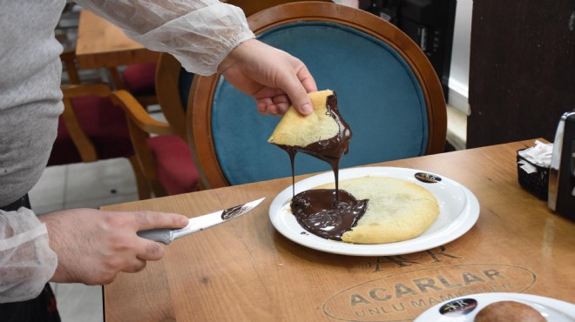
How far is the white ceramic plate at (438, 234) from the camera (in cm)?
109.0
